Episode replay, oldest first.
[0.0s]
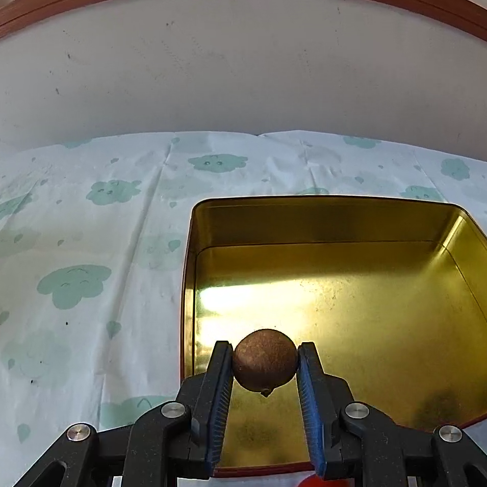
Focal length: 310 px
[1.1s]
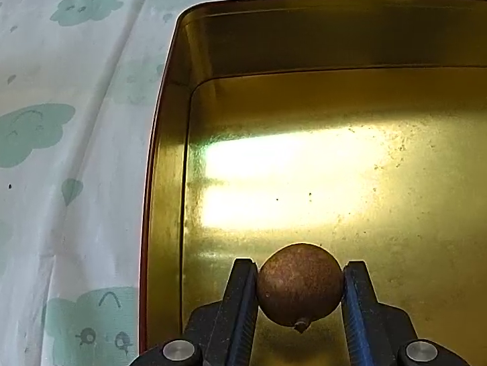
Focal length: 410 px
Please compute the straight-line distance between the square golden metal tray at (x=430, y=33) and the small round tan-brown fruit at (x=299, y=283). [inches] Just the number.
6.3
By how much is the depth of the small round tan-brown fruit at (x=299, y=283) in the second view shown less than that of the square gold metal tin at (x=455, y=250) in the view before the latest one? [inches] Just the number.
5.8
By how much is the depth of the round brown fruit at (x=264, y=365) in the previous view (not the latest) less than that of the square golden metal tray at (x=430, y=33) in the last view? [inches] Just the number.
3.9
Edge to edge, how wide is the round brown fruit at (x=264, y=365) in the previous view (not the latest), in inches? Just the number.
1.0
